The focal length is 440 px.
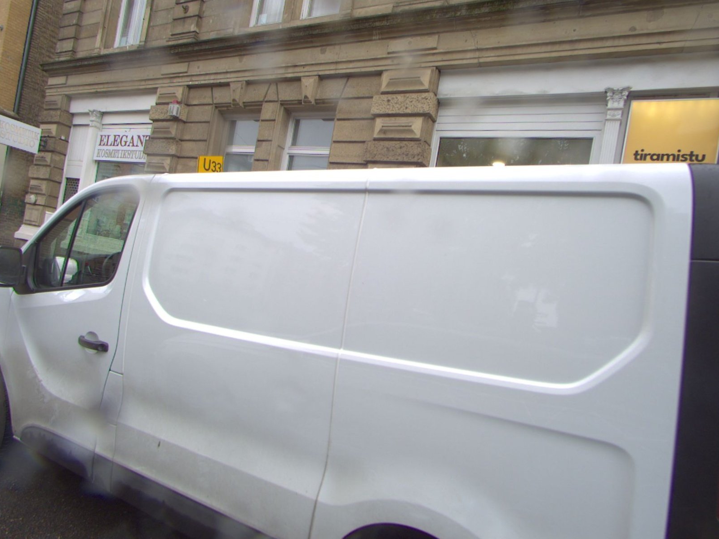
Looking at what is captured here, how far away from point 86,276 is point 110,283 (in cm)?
41

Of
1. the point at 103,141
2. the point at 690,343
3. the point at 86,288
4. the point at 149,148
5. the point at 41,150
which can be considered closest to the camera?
the point at 690,343

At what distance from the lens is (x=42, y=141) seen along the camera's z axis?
11023mm

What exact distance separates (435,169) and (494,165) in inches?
7.0

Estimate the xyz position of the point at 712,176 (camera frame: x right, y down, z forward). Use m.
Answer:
(0.93, -0.23, 1.18)

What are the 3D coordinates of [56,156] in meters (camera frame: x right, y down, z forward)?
(-7.53, -2.68, 11.04)

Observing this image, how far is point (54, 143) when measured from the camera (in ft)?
35.9

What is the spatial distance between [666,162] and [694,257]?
0.26 m

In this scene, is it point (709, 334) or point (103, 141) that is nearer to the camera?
point (709, 334)

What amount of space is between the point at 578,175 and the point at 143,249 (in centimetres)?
195

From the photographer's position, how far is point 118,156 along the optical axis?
10.1 metres

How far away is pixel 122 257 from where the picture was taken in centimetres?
222

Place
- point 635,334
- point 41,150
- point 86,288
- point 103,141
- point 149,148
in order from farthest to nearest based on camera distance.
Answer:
point 41,150, point 103,141, point 149,148, point 86,288, point 635,334

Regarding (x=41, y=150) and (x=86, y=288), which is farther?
(x=41, y=150)

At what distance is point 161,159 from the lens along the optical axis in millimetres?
9077

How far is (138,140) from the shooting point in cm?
984

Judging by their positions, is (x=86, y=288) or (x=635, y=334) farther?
(x=86, y=288)

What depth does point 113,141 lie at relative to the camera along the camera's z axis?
1022 centimetres

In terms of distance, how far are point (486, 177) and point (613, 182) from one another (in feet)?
1.06

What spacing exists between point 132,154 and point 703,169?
10.7 metres

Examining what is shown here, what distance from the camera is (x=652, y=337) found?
121 cm

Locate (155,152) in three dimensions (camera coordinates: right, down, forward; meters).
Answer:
(-4.20, -2.32, 9.16)

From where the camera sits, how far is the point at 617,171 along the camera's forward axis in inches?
45.7
